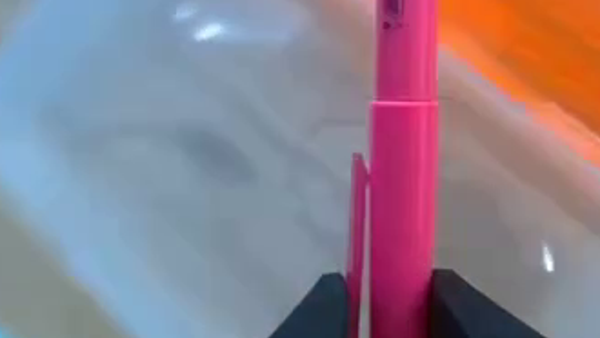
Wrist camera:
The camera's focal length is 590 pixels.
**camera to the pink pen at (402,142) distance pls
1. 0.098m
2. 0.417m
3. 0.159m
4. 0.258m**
1

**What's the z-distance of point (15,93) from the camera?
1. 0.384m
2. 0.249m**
2

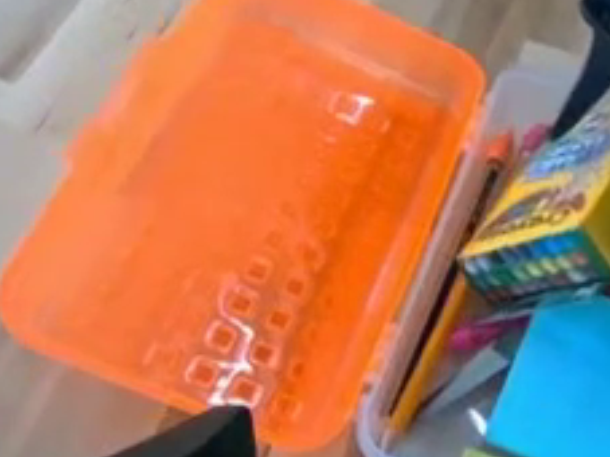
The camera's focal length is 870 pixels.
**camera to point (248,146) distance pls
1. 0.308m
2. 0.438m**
2

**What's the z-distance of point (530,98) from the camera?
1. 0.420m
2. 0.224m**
1

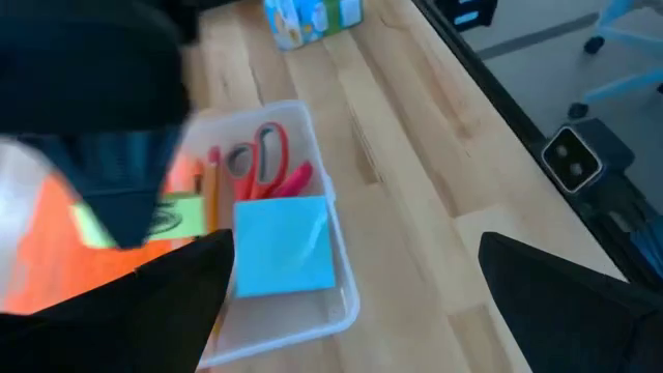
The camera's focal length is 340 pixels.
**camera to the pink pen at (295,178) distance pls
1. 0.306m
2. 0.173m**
1

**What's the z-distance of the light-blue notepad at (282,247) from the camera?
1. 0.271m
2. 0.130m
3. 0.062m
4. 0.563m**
1

